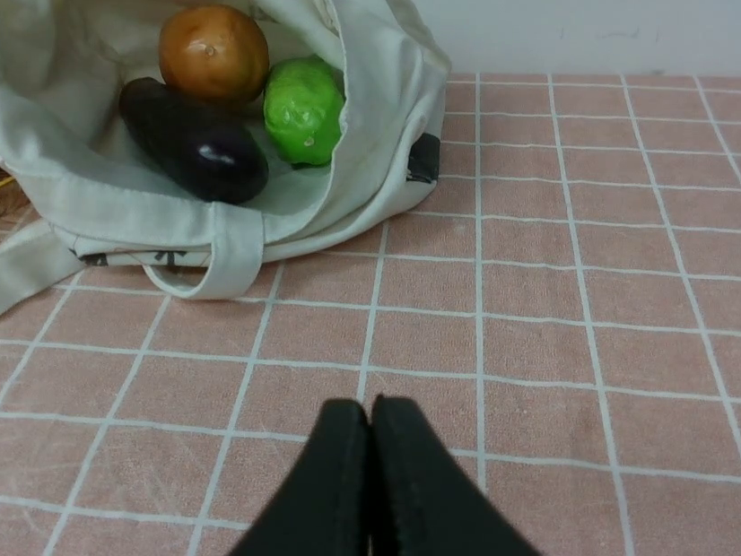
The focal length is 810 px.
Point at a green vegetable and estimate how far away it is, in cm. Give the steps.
Position in the image: (303, 101)
Edge pixels: (298, 163), (307, 57)
Span in pixels = √((307 - 298)² + (163 - 57)²) = 106 px
Physical span ≈ 5.6 cm
Distance from the camera = focal length · physical span / span in pixels = 810 · 5.6 / 106 = 42.8 cm
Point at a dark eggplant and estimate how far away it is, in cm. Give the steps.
Position in the image: (192, 135)
Edge pixels: (172, 180), (210, 104)
Span in pixels = √((210 - 172)² + (180 - 104)²) = 85 px
Physical span ≈ 4.1 cm
Distance from the camera = focal length · physical span / span in pixels = 810 · 4.1 / 85 = 39.1 cm
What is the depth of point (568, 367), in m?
0.326
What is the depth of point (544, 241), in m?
0.393
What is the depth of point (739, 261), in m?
0.380
